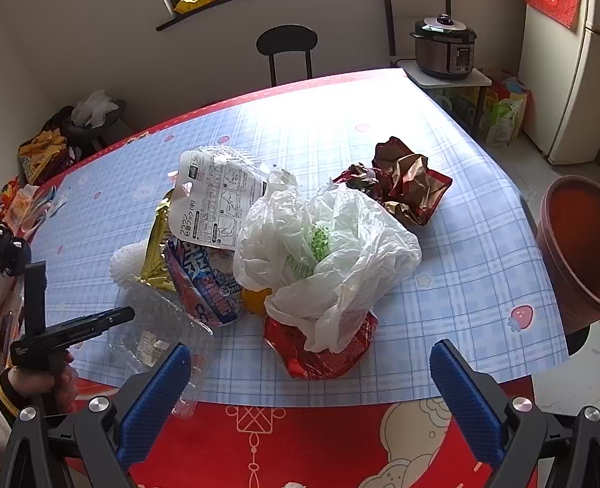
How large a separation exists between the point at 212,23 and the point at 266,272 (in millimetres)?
1361

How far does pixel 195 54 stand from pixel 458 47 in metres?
1.180

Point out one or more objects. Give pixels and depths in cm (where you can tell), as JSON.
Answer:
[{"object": "white plastic bag", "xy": [328, 246], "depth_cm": 21.5}, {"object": "red packet", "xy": [323, 356], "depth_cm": 24.4}, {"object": "black chair", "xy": [288, 42], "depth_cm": 92.2}, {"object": "brown round bin", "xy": [596, 246]}, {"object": "printed card package", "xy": [218, 198], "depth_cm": 32.1}, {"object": "crumpled brown-red paper bag", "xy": [405, 179], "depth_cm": 31.9}]

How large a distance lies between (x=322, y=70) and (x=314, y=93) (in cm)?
95.4

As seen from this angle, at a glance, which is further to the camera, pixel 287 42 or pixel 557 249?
pixel 287 42

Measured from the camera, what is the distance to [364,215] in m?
0.246

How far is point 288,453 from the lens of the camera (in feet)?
0.784

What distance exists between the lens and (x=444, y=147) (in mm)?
385

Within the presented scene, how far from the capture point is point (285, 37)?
0.906 m

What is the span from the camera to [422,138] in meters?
0.420

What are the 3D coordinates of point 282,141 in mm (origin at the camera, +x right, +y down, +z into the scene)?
(-32, -183, 502)

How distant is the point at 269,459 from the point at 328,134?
47.9cm

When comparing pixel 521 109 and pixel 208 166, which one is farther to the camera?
pixel 521 109

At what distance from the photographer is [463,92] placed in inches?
50.67

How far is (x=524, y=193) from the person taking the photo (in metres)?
1.144

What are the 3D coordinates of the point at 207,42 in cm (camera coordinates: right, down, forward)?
(-44.2, -95.5, 110.9)

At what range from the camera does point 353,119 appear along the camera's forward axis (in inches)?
19.39

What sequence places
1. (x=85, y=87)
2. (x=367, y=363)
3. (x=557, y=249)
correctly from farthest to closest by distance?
1. (x=85, y=87)
2. (x=557, y=249)
3. (x=367, y=363)
